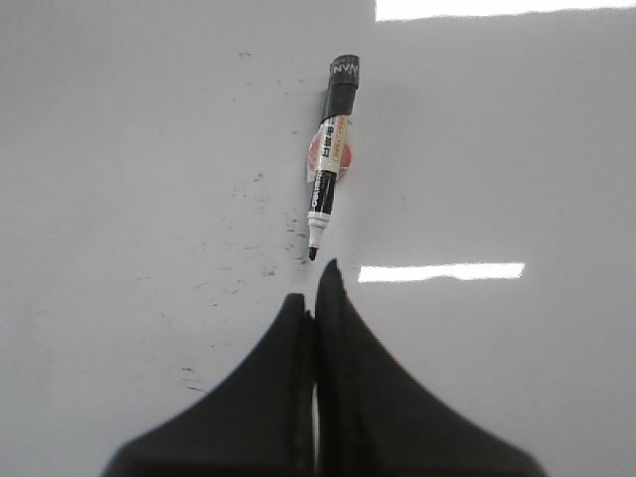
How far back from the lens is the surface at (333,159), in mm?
Roughly 321 mm.
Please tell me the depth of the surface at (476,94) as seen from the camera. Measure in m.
Roughly 0.354 m.
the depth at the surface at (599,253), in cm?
Roughly 33.0 cm.
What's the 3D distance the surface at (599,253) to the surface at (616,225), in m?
Roughly 0.023 m.
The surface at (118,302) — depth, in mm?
Roughly 332 mm.
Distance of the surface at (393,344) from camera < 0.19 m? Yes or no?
No.
